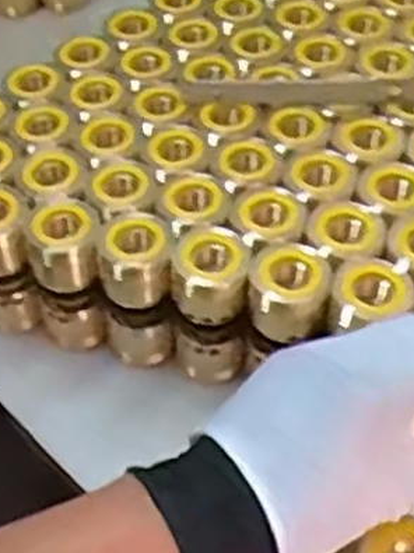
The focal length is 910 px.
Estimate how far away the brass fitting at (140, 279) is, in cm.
52.2
